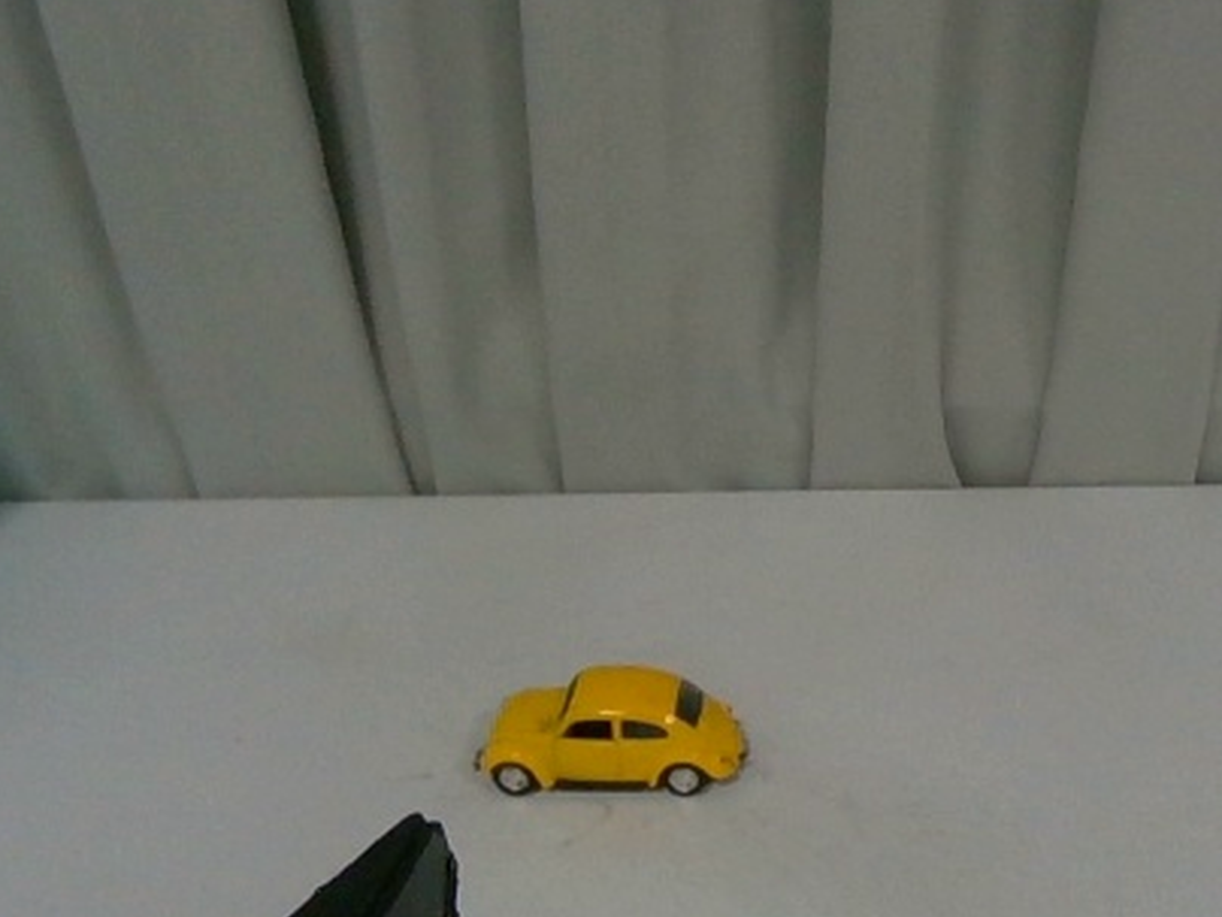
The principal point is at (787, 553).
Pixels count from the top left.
Q: Taking the camera as the origin, where is the toy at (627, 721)? Express it as x, y, z in centimeters along x forward, y left, z up.
A: (45.8, 6.1, -6.4)
